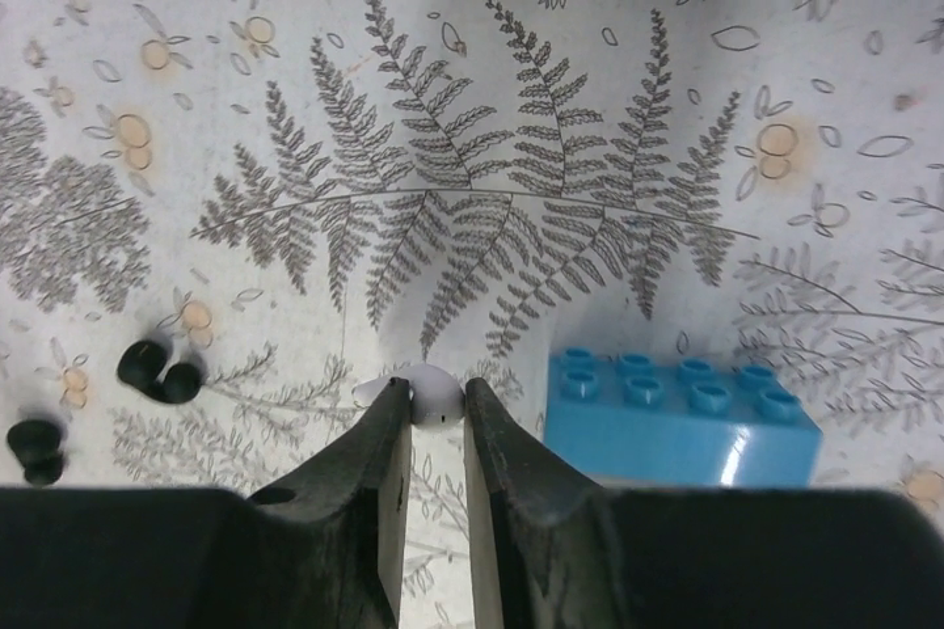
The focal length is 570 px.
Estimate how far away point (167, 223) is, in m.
0.18
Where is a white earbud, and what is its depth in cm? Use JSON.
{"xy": [437, 392], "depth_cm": 14.1}
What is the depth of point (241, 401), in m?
0.20
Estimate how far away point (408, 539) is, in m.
0.20
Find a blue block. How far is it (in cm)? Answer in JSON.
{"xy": [679, 425], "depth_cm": 13.5}
